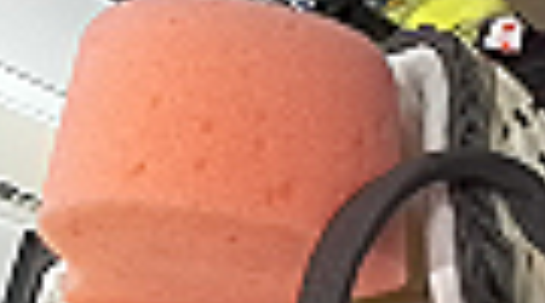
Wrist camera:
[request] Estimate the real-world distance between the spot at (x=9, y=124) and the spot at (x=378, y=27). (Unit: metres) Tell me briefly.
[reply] Somewhere around 2.1 m.
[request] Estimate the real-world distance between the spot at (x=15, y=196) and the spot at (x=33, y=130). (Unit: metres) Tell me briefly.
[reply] Somewhere around 0.6 m.
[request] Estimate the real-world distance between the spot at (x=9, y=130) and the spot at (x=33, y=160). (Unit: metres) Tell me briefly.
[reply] Somewhere around 0.3 m.
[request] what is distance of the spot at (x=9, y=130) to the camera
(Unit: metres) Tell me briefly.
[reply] Approximately 2.5 m.
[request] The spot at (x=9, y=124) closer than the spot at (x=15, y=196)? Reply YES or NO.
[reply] YES
